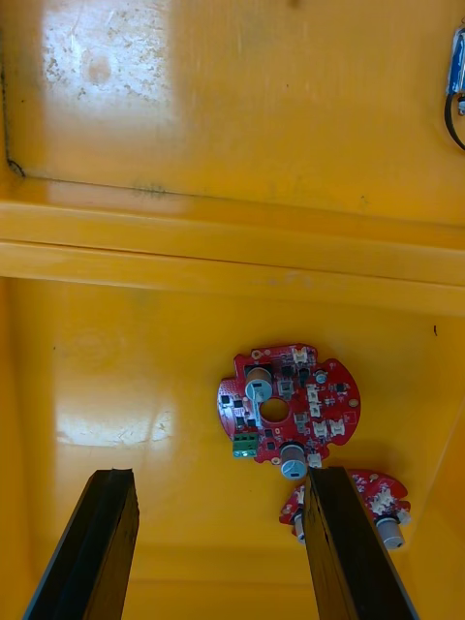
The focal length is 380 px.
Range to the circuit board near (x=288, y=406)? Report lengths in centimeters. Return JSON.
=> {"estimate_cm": 24.8}
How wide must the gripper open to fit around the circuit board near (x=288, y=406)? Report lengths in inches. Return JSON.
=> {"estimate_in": 3.6}
